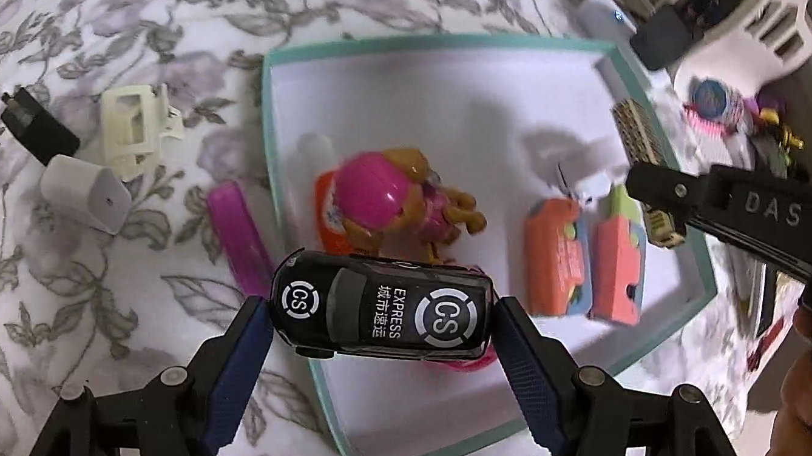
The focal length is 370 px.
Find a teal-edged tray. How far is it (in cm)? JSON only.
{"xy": [695, 267], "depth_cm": 21.9}
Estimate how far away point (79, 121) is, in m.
0.20
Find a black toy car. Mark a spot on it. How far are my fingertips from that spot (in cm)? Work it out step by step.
Where the fingertips would meet: pixel (378, 302), depth ≈ 13.1 cm
Black toy car: pixel (380, 313), depth ≈ 10.3 cm
Ahead = object depth - fingertip depth = 10.3 - 13.1 = -2.8 cm
Right of the fingertips ≈ 0.1 cm
Down from the fingertips ≈ -0.4 cm
Straight-line distance = √(ahead² + right² + down²) = √((-2.8)² + 0.1² + (-0.4)²) = 2.8 cm
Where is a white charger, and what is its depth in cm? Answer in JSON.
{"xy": [86, 195], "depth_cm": 14.4}
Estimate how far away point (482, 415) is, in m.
0.18
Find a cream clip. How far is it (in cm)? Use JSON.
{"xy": [128, 128], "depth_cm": 17.5}
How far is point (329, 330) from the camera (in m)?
0.10
